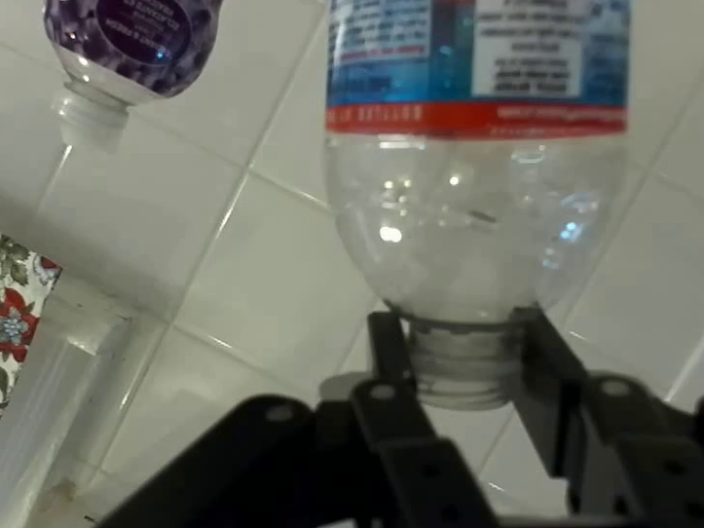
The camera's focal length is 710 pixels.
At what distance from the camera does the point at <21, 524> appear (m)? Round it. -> 0.46
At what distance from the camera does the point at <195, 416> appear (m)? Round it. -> 0.46
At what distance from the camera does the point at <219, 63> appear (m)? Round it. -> 0.44
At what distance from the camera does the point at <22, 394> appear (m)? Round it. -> 0.45
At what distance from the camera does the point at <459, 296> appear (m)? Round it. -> 0.15
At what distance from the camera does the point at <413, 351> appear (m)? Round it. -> 0.16
